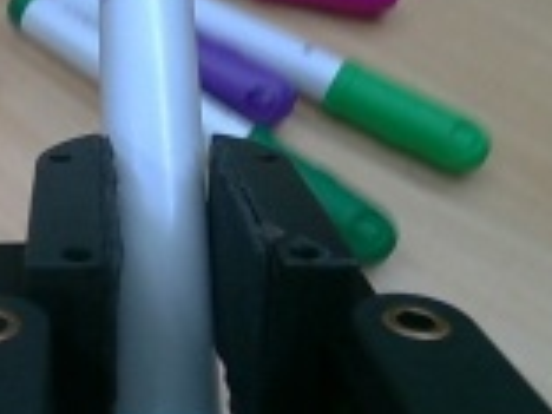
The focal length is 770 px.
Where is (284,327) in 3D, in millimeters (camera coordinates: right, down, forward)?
(0, 12, 79)

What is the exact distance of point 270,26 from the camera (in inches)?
9.41

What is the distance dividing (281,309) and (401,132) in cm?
16.1

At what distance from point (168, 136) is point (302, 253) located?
0.120 ft

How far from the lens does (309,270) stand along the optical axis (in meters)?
0.08

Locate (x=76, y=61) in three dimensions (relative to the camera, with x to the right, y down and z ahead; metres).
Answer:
(-0.060, -0.044, 0.224)

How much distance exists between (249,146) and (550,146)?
0.570 ft

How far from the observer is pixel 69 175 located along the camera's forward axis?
0.09 meters

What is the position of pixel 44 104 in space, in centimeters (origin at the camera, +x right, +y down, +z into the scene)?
(-6.9, -3.1, 22.2)

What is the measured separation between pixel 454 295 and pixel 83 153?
0.478 ft

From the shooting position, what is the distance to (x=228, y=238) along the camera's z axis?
0.304ft

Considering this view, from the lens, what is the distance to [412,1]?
28.2 centimetres

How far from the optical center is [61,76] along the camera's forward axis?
0.753ft

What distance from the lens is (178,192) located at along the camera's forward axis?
104 mm

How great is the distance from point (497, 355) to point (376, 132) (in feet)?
0.55

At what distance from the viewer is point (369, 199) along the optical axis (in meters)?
0.23

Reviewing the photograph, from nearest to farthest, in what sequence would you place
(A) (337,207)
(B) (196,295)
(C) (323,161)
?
(B) (196,295), (A) (337,207), (C) (323,161)

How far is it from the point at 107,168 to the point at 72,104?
0.14 metres

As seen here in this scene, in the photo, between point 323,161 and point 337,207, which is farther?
point 323,161

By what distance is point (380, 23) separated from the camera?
27.3 centimetres

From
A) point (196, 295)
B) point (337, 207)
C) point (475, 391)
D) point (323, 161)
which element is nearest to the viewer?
point (475, 391)

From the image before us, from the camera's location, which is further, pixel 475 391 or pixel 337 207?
pixel 337 207
